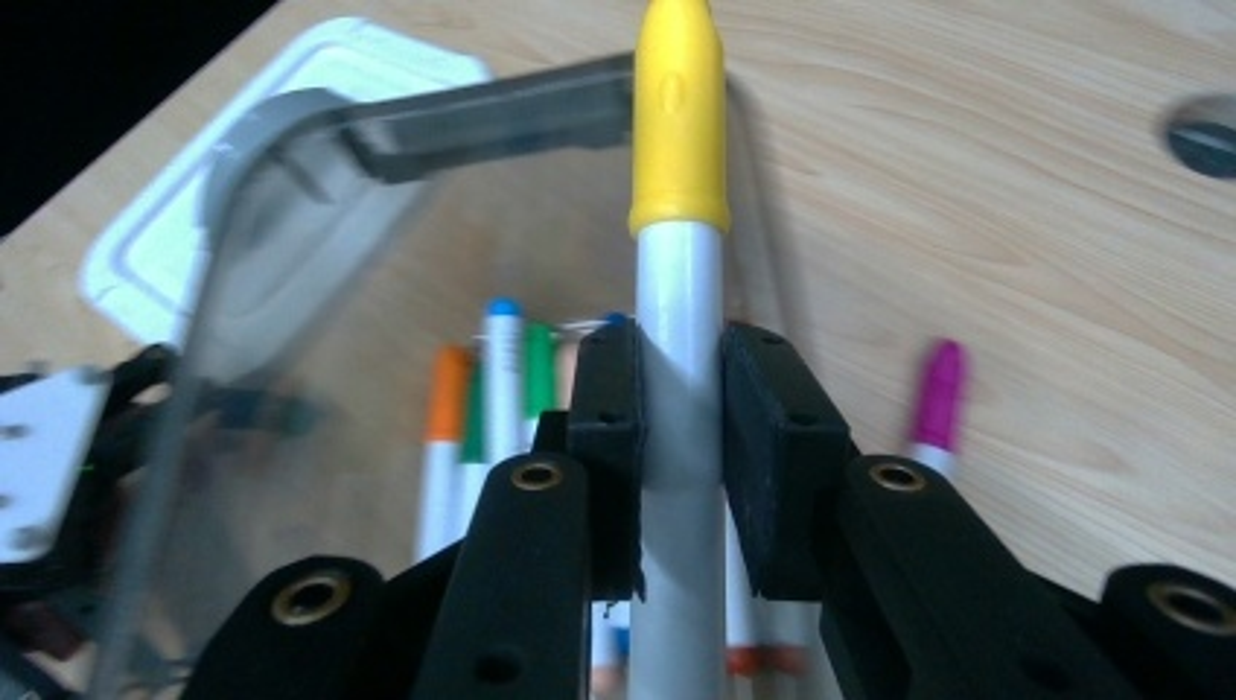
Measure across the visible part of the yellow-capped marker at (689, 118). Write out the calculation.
True size ≈ 1.7 cm
Endpoints: (636, 118), (724, 118)
Size in the image = 724 − 636 = 88 px
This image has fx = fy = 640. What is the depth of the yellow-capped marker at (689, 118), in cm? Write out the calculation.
Depth = focal length × true size / size in the image = 640 × 1.7 / 88 = 12.4 cm
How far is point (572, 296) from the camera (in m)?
0.31
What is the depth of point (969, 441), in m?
0.25
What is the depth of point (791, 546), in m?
0.08
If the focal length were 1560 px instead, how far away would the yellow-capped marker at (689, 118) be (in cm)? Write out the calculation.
Depth = focal length × true size / size in the image = 1560 × 1.7 / 88 = 30.1 cm
